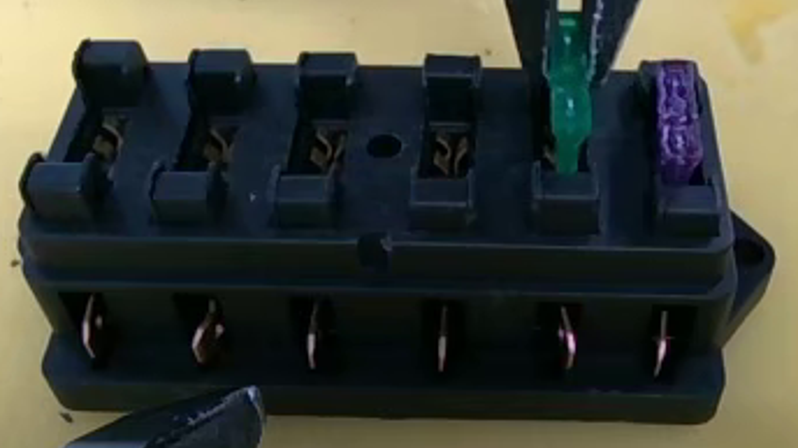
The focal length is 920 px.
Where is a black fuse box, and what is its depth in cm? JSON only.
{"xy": [349, 237], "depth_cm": 10.9}
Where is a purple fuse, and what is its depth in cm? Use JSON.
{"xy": [678, 114], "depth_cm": 11.6}
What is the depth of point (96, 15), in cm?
17.6
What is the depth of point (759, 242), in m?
0.133
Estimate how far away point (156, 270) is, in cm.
11.3
